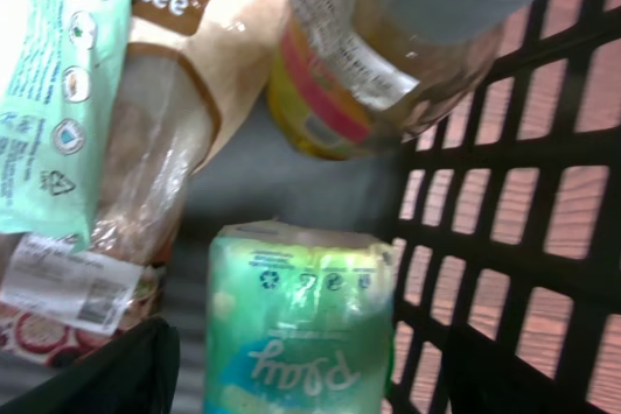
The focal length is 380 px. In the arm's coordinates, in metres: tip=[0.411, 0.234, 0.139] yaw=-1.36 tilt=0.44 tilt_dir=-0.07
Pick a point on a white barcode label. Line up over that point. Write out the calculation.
White barcode label: pixel (67, 286)
Where the gripper would land: (304, 338)
Error right in the picture ~ -0.091 m
Error up in the picture ~ -0.003 m
Picture right, in the arm's axes = (cos(yaw), sin(yaw)) = (cos(-1.36), sin(-1.36)) = (0.209, -0.978)
Picture up, in the arm's axes = (-sin(yaw), cos(yaw)) = (0.978, 0.209)
Move = error right * picture right + error up * picture up = -0.091 * (0.209, -0.978) + (-0.003) * (0.978, 0.209) = (-0.022, 0.088) m
Goal = tip + move = (0.411, 0.234) + (-0.022, 0.088) = (0.389, 0.322) m
Distance to move = sqrt((-0.022)**2 + 0.088**2) = 0.091 m
Lined up already (within 0.02 m)? 0.091 >= 0.02, so no
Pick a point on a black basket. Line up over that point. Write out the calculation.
Black basket: pixel (544, 193)
Where the gripper would land: (304, 338)
Error right in the picture ~ 0.074 m
Error up in the picture ~ 0.037 m
Picture right, in the arm's axes = (cos(yaw), sin(yaw)) = (cos(-1.36), sin(-1.36)) = (0.209, -0.978)
Picture up, in the arm's axes = (-sin(yaw), cos(yaw)) = (0.978, 0.209)
Move = error right * picture right + error up * picture up = 0.074 * (0.209, -0.978) + 0.037 * (0.978, 0.209) = (0.052, -0.065) m
Goal = tip + move = (0.411, 0.234) + (0.052, -0.065) = (0.463, 0.169) m
Distance to move = sqrt(0.052**2 + (-0.065)**2) = 0.083 m
Lined up already (within 0.02 m)? 0.083 >= 0.02, so no
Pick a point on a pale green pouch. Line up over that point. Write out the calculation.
Pale green pouch: pixel (30, 47)
Where the gripper would land: (304, 338)
Error right in the picture ~ -0.092 m
Error up in the picture ~ 0.087 m
Picture right, in the arm's axes = (cos(yaw), sin(yaw)) = (cos(-1.36), sin(-1.36)) = (0.209, -0.978)
Picture up, in the arm's axes = (-sin(yaw), cos(yaw)) = (0.978, 0.209)
Move = error right * picture right + error up * picture up = -0.092 * (0.209, -0.978) + 0.087 * (0.978, 0.209) = (0.066, 0.108) m
Goal = tip + move = (0.411, 0.234) + (0.066, 0.108) = (0.477, 0.342) m
Distance to move = sqrt(0.066**2 + 0.108**2) = 0.127 m
Lined up already (within 0.02 m)? 0.127 >= 0.02, so no
